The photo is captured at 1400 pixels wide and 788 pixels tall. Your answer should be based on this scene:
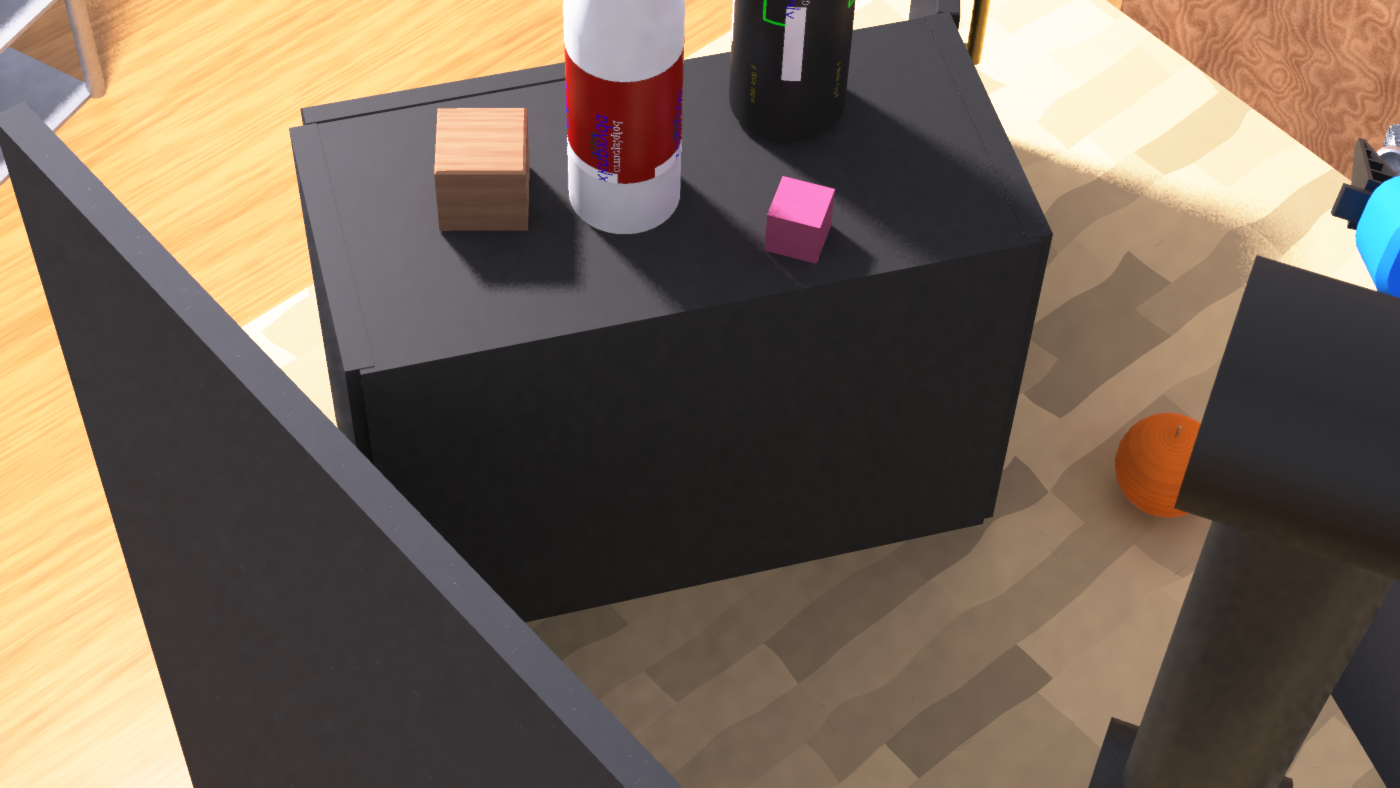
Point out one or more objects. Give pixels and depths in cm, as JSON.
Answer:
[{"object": "block", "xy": [799, 219], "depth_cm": 126.7}]

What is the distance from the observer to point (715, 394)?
1.33 metres

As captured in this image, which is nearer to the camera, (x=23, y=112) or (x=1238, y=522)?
(x=1238, y=522)

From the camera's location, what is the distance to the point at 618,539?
1419 millimetres

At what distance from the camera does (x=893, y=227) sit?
1303 millimetres

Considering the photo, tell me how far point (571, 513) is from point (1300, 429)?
2.285 feet

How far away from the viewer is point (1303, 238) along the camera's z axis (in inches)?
65.43

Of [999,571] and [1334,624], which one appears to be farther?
[999,571]

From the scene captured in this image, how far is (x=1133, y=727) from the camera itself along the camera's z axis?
1223mm

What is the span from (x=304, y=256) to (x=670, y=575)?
110.3cm

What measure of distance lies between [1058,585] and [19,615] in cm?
110.4

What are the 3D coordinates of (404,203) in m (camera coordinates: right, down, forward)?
(-0.158, -0.102, 1.305)

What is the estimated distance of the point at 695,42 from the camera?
266.5 cm

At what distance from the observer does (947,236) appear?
1.30m

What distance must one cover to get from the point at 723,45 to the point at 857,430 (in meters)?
0.46

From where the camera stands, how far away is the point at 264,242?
247.9 cm

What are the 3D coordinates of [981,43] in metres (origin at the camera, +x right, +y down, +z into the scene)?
(0.188, -0.234, 1.625)

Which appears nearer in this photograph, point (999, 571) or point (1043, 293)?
point (999, 571)
